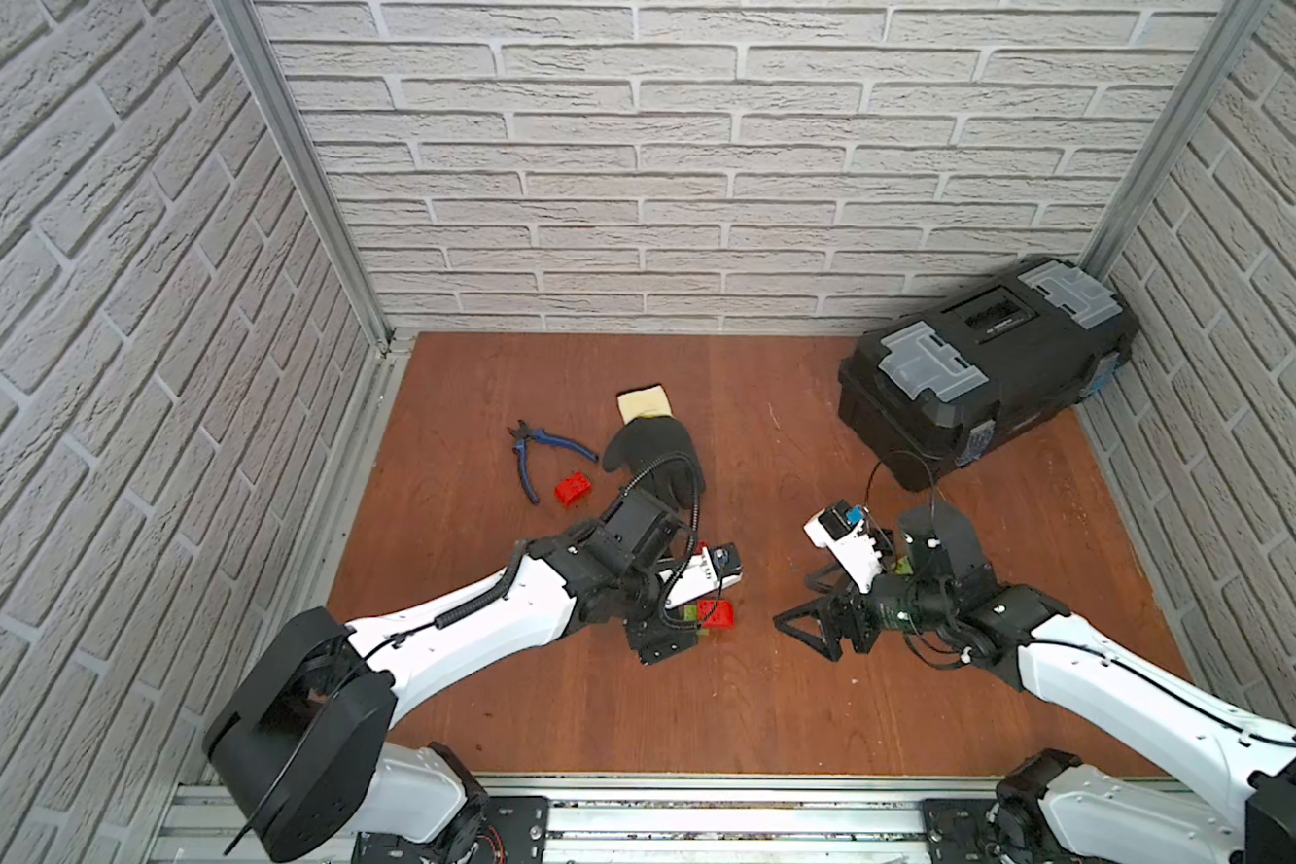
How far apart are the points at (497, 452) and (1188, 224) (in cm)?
102.2
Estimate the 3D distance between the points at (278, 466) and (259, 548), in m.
0.112
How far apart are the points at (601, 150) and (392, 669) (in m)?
0.771
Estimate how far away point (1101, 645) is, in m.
0.559
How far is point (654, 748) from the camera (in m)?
0.816
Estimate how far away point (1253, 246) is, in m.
0.834
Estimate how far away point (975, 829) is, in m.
0.748
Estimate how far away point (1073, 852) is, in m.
0.627
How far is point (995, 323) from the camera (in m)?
1.005
